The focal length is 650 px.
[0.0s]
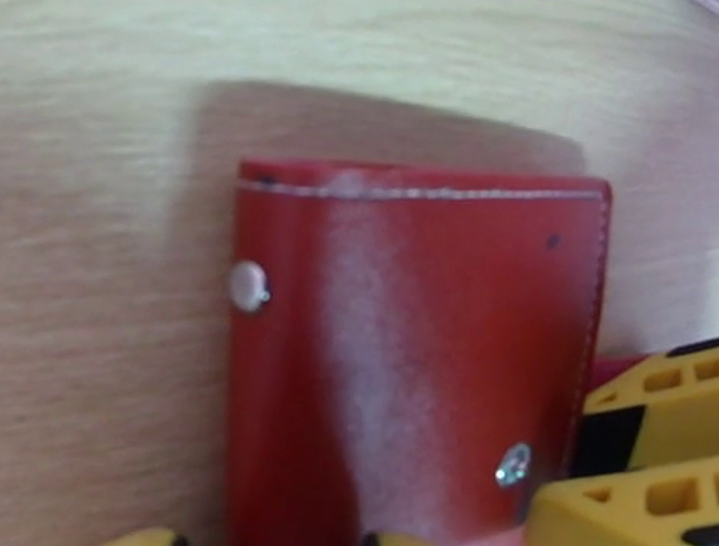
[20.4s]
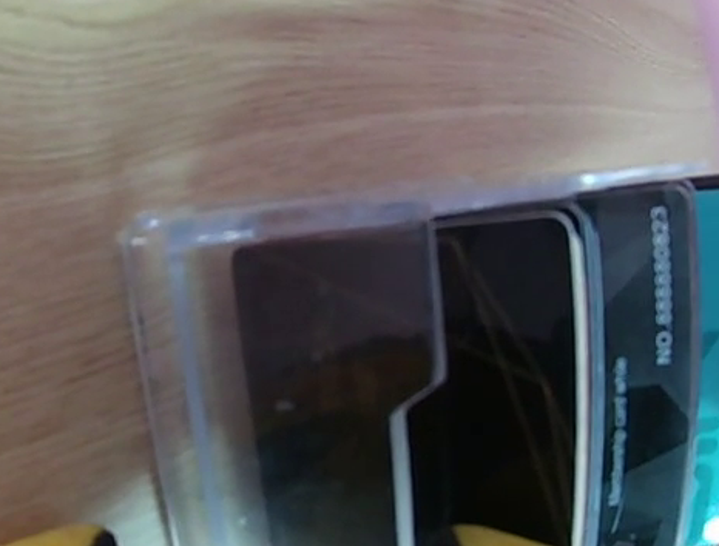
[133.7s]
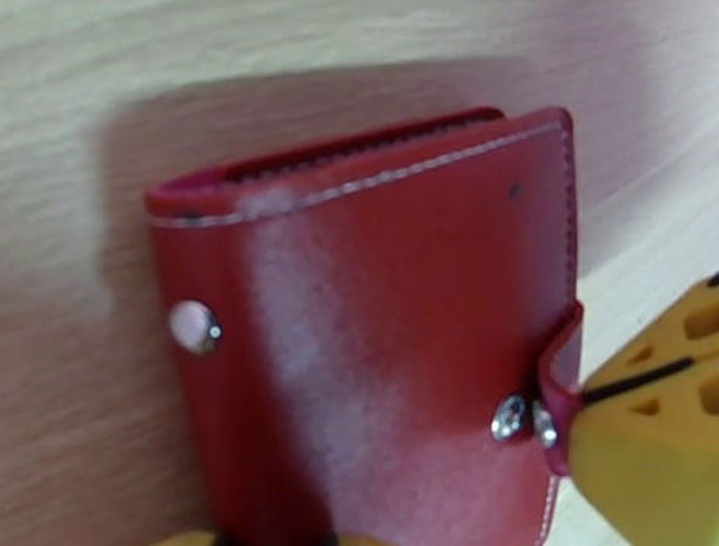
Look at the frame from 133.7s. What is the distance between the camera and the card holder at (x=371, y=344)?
About 0.088 meters
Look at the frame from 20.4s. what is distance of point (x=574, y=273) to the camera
About 0.087 meters
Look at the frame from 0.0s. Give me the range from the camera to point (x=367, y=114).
About 0.099 meters
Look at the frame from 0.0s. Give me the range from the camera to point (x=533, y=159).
About 0.121 meters
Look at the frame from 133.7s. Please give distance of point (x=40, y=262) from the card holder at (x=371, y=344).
About 0.045 meters
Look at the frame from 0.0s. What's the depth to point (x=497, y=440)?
About 0.109 meters
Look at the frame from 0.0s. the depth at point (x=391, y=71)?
About 0.100 meters
